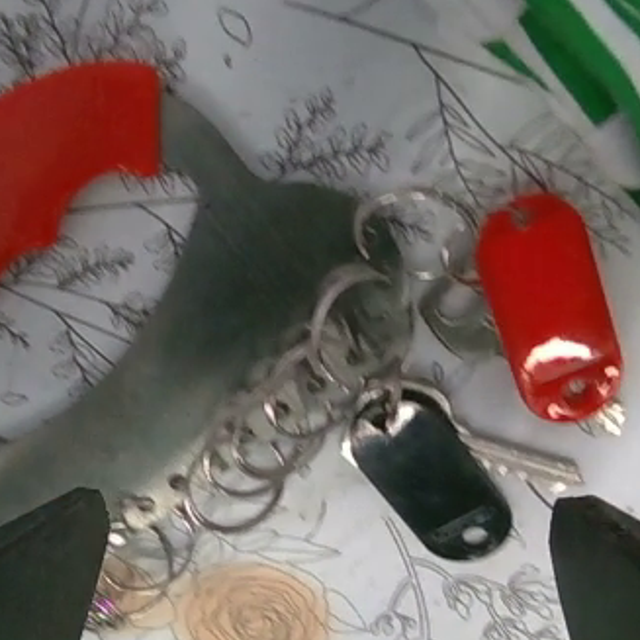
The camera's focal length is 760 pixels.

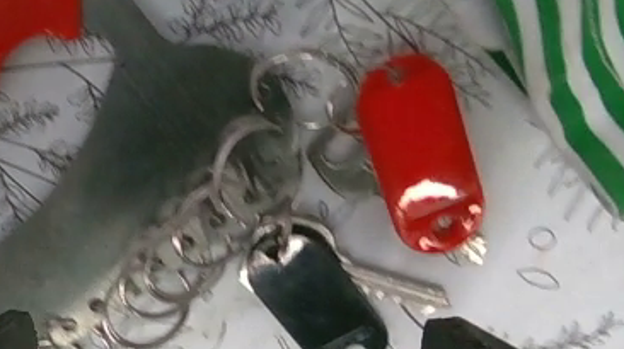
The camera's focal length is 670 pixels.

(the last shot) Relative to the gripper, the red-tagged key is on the right.
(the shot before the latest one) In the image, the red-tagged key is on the right.
